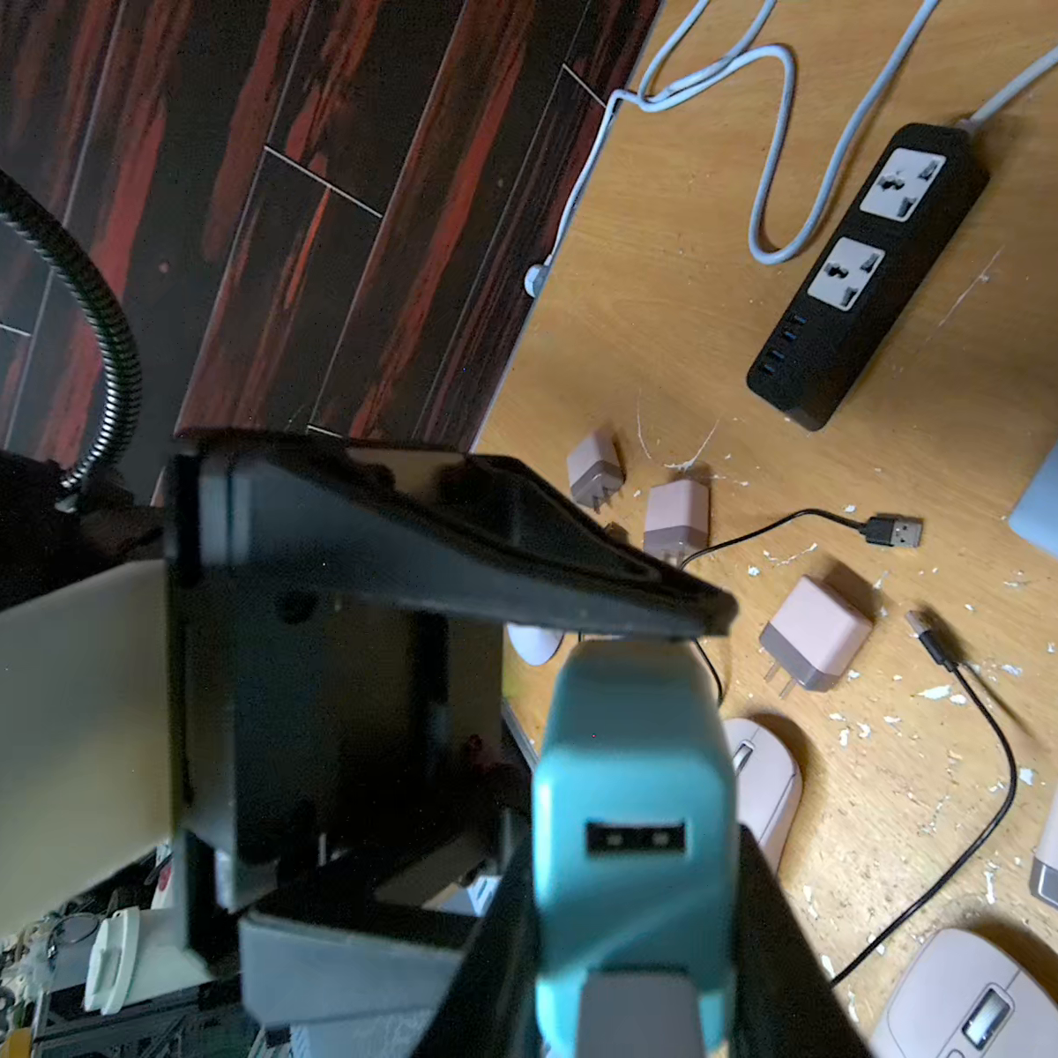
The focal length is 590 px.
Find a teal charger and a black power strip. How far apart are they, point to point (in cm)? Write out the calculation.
Teal charger: pixel (637, 831), depth ≈ 7.5 cm
Black power strip: pixel (925, 185), depth ≈ 31.2 cm
Gap across the image ≈ 25.8 cm
Depth gap = 31.2 − 7.5 = 23.7 cm
Straight-line distance = √(gap across the image² + depth gap²) = √(25.8² + 23.7²) = 35.0 cm
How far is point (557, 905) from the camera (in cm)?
7.4
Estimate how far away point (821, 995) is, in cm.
6.4
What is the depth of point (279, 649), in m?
0.11
